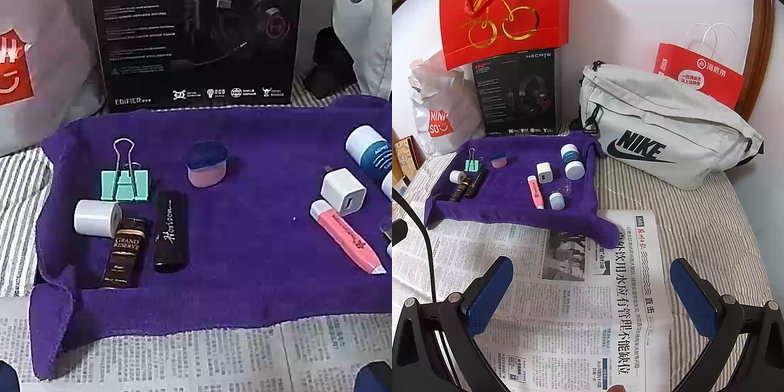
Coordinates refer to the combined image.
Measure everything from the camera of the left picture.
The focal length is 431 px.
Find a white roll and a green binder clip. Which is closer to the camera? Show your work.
White roll: pixel (96, 218), depth ≈ 32.6 cm
Green binder clip: pixel (126, 181), depth ≈ 36.5 cm
Compare the depths: 32.6 < 36.5
Closer to the camera: white roll
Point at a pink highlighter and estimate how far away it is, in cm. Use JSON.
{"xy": [346, 237], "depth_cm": 31.9}
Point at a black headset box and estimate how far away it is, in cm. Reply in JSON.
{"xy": [197, 5], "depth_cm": 37.3}
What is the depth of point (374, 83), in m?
0.39
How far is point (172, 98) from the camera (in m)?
0.46
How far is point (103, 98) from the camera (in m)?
0.46
